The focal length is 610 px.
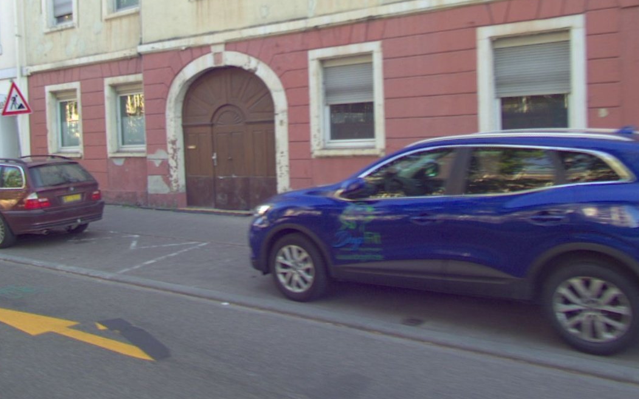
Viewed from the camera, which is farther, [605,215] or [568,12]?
[568,12]

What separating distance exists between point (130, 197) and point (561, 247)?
11.0 m

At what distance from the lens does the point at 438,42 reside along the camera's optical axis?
32.0ft

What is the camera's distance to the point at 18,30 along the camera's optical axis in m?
15.5

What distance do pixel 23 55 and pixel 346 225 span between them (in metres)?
13.6

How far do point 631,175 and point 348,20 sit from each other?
6.53 meters

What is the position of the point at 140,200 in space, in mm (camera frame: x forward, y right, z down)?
(13752, -4170, 42)

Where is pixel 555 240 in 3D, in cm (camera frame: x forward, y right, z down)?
(483, 173, 28)

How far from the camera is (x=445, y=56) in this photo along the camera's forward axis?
31.9 ft

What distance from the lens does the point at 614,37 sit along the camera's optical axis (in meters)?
8.62

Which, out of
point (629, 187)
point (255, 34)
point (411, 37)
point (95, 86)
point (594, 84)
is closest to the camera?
point (629, 187)

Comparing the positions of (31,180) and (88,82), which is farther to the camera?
(88,82)

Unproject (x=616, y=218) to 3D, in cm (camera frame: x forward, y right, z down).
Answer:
(462, 206, 12)

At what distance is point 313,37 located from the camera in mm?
10842

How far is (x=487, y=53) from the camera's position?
9446mm

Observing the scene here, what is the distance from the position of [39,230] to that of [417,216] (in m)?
6.45

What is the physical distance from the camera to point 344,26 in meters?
10.5

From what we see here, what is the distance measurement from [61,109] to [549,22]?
40.0ft

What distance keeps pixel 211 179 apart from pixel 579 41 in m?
7.25

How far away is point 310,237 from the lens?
6.13 m

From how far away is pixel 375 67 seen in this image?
10.4m

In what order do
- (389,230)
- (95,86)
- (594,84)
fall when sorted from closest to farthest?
(389,230) < (594,84) < (95,86)

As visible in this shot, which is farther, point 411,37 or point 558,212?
point 411,37
